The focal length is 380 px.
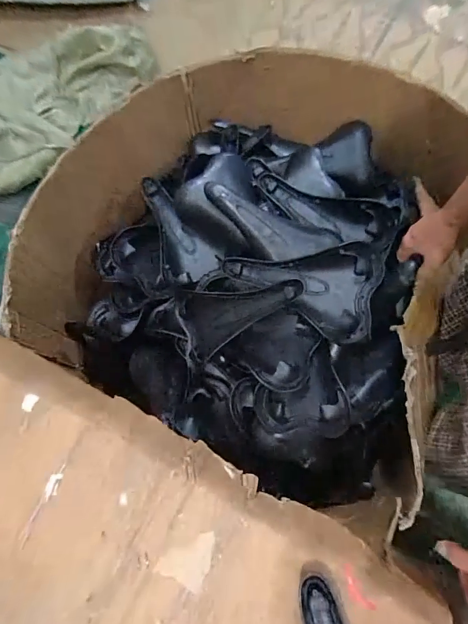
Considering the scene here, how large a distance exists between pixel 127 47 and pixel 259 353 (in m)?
1.31

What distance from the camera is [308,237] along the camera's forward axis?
65.9cm

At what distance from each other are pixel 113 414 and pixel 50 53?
52.92 inches

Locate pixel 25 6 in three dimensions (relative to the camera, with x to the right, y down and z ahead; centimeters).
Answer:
(-76.1, -111.1, 139.8)

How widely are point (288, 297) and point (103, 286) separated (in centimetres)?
43.6

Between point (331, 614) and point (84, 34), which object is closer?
point (331, 614)

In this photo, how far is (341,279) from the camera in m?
0.61

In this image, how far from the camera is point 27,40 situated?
1494 mm

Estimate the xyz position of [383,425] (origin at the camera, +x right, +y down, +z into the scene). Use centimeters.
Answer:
(29.4, 22.4, 75.5)

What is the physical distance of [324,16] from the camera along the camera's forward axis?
59.95 inches

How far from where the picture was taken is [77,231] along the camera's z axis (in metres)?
0.77

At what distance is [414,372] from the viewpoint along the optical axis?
573mm

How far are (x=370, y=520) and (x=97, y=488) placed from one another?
21.01 inches

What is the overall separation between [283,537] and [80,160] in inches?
26.01

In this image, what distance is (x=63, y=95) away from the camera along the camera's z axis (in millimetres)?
1327

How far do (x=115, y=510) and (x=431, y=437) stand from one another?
1.615ft

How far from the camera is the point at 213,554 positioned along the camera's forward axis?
0.43 m

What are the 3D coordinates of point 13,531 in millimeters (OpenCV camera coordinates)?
(-255, 254, 443)

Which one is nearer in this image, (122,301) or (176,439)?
(176,439)

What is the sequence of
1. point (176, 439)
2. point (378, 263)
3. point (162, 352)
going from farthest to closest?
point (162, 352), point (378, 263), point (176, 439)

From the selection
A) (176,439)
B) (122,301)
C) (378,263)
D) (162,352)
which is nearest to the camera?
(176,439)

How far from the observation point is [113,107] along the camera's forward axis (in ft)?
4.42

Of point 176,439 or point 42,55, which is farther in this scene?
point 42,55
